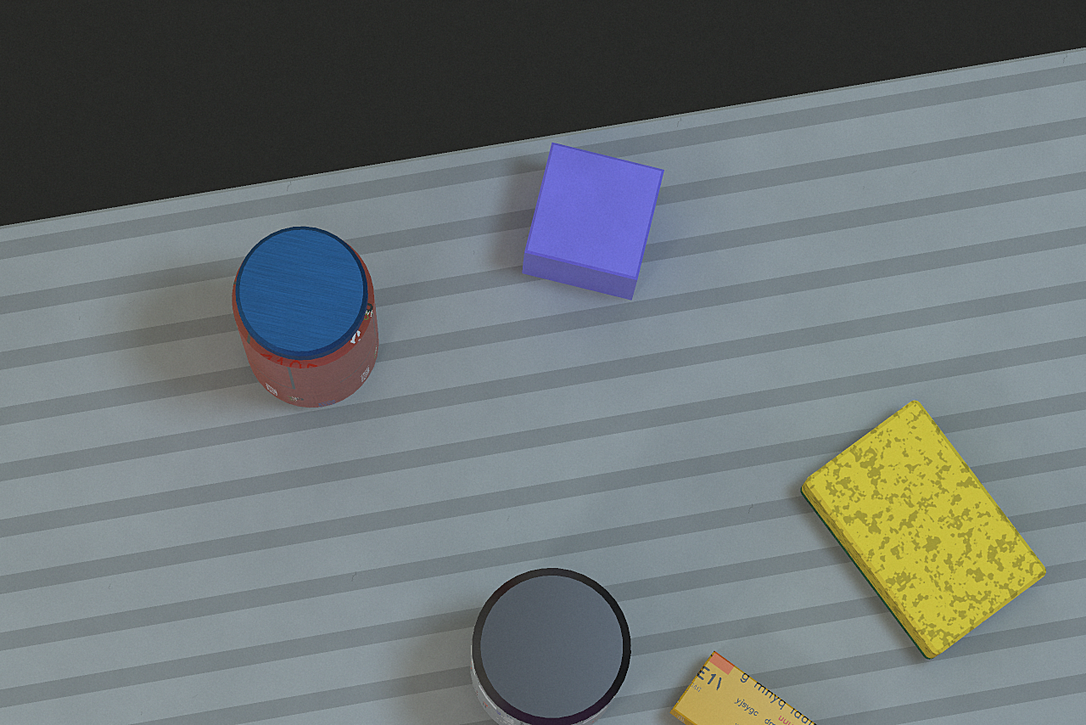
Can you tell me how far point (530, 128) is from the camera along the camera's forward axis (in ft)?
8.835

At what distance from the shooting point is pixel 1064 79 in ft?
6.137

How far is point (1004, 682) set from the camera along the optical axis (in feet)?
5.970

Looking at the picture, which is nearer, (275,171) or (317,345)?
(317,345)

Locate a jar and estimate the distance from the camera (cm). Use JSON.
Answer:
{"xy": [306, 316], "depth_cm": 169.2}

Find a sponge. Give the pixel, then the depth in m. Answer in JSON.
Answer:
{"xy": [922, 530], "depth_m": 1.797}

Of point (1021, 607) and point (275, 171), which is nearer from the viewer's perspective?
point (1021, 607)

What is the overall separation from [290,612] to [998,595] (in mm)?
347

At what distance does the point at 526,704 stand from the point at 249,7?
1.104 metres

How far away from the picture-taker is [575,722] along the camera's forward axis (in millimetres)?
1705

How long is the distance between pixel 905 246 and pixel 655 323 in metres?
0.132

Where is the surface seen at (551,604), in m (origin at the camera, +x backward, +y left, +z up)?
(-1.710, -0.004, -0.112)

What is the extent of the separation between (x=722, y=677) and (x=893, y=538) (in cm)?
10.8

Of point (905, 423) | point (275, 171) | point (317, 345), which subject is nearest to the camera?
point (317, 345)

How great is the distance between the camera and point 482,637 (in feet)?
5.599

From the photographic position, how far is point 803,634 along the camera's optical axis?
182.1cm

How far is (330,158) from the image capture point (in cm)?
268.5

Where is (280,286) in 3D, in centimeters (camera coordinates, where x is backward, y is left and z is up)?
(-169.4, 12.1, 3.5)

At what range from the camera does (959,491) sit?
1800 mm
